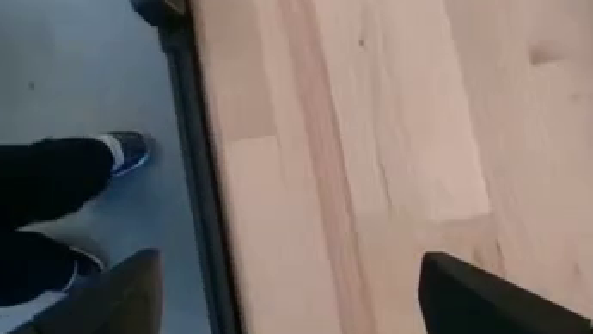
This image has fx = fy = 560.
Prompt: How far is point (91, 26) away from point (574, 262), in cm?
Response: Just about 129.6 cm.

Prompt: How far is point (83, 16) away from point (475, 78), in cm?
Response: Just about 123.5 cm.

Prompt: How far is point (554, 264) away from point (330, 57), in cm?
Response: Just about 21.6 cm.

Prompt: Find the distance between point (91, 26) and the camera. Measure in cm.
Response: It's 139.2 cm away.

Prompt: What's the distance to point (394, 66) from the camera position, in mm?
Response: Estimated at 427 mm.

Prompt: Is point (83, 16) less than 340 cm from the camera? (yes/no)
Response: Yes.

